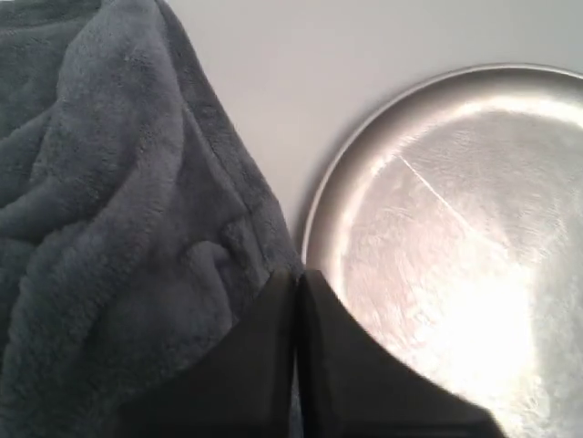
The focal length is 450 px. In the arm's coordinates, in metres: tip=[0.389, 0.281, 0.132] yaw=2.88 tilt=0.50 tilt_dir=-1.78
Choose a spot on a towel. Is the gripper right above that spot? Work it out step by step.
Towel: at (144, 232)
Where the gripper would land: (294, 293)
Error right in the image ~ -0.068 m
Error up in the image ~ 0.029 m
Image right, in the arm's axes = (cos(yaw), sin(yaw)) = (cos(2.88), sin(2.88)) = (-0.966, 0.259)
Image up, in the arm's axes = (-sin(yaw), cos(yaw)) = (-0.259, -0.966)
Move = error right * image right + error up * image up = -0.068 * (-0.966, 0.259) + 0.029 * (-0.259, -0.966) = (0.058, -0.046) m
Target = tip + move = (0.389, 0.281) + (0.058, -0.046) = (0.447, 0.235) m
Length of the move = sqrt(0.058**2 + (-0.046)**2) = 0.074 m
Lined up (within 0.02 m)? 0.074 >= 0.02, so no
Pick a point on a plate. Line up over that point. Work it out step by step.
Plate: at (444, 228)
Where the gripper would land: (294, 293)
Error right in the image ~ 0.089 m
Error up in the image ~ 0.039 m
Image right, in the arm's axes = (cos(yaw), sin(yaw)) = (cos(2.88), sin(2.88)) = (-0.966, 0.259)
Image up, in the arm's axes = (-sin(yaw), cos(yaw)) = (-0.259, -0.966)
Move = error right * image right + error up * image up = 0.089 * (-0.966, 0.259) + 0.039 * (-0.259, -0.966) = (-0.096, -0.015) m
Target = tip + move = (0.389, 0.281) + (-0.096, -0.015) = (0.293, 0.266) m
Length of the move = sqrt((-0.096)**2 + (-0.015)**2) = 0.097 m
Already lined up (within 0.02 m)? 0.097 >= 0.02, so no
